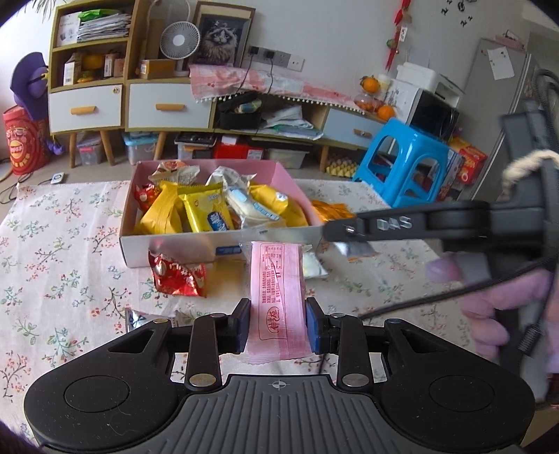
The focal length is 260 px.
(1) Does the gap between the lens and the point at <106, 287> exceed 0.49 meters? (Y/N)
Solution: N
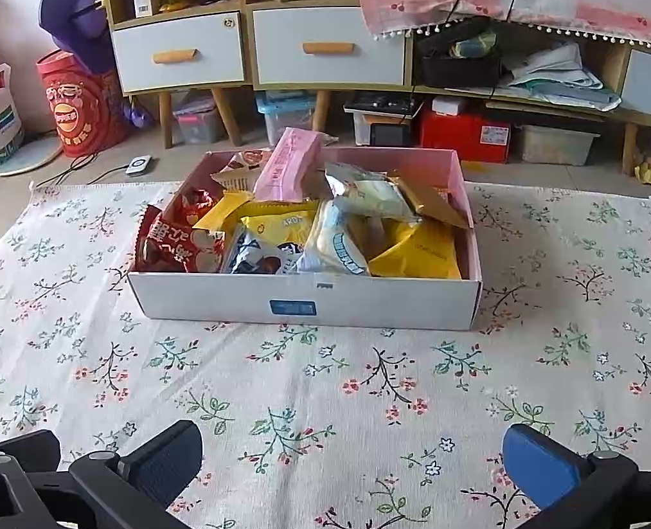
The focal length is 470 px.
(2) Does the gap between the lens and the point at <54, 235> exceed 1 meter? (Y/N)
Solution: N
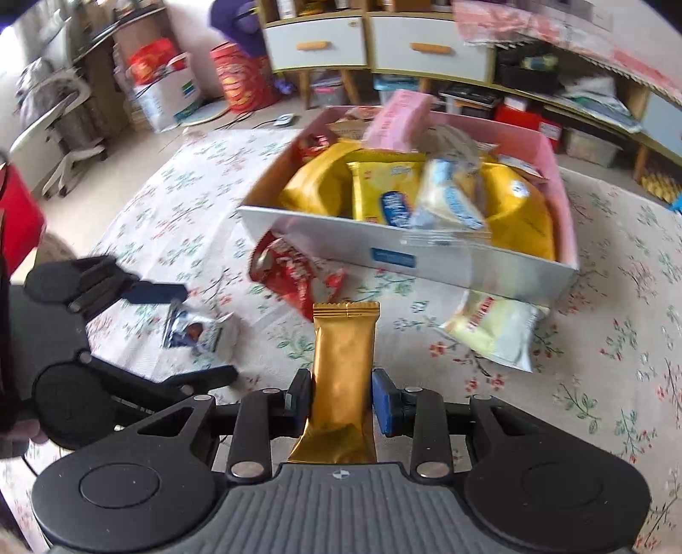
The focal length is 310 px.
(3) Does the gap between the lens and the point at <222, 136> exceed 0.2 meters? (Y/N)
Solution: Y
